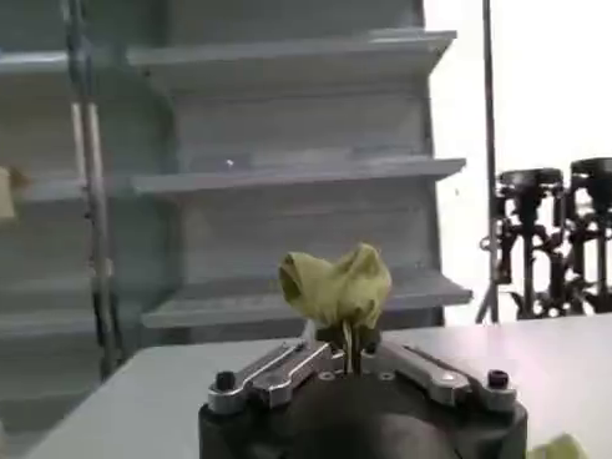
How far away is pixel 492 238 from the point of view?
3.277 feet

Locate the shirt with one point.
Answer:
(335, 286)

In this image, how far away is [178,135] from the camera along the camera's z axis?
1469 millimetres

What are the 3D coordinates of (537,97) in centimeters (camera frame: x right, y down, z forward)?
(94.5, -53.5, 163.2)

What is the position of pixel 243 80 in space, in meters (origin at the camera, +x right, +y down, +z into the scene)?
(-0.195, -0.468, 1.309)

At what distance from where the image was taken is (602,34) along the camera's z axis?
1.635 m

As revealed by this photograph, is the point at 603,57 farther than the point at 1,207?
Yes

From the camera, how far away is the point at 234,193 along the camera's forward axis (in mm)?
1449

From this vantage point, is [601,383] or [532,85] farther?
[532,85]

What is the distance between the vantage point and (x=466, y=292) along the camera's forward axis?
1.107 m

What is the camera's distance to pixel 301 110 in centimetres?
146.4

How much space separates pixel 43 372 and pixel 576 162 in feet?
6.260

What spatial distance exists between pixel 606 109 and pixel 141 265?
188.1 cm

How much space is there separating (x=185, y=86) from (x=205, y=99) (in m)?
0.115

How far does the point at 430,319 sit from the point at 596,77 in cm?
123.2

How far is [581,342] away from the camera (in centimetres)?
55.8

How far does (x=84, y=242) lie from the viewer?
4.795 feet

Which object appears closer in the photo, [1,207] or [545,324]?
[545,324]
